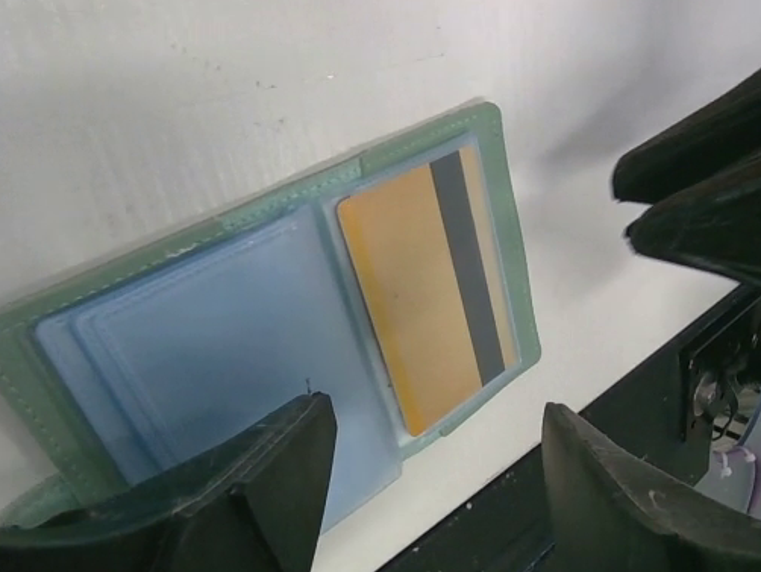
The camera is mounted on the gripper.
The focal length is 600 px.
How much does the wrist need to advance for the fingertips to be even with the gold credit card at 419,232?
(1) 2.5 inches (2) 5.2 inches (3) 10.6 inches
1
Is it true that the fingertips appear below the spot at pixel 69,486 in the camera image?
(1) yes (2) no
2
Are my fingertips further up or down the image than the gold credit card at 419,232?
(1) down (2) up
1
